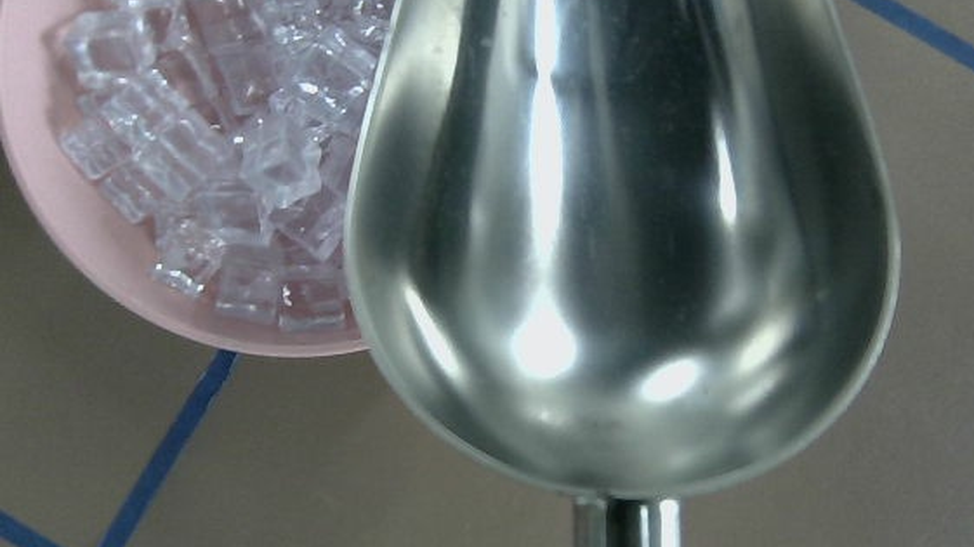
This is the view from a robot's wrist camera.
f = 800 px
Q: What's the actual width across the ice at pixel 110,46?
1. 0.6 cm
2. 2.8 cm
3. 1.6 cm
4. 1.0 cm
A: 2
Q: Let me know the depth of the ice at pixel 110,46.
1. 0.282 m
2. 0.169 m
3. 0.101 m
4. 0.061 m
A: 1
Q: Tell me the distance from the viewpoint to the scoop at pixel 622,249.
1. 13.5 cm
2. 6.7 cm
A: 1
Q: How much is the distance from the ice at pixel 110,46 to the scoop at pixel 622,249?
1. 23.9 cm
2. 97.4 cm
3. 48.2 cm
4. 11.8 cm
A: 1
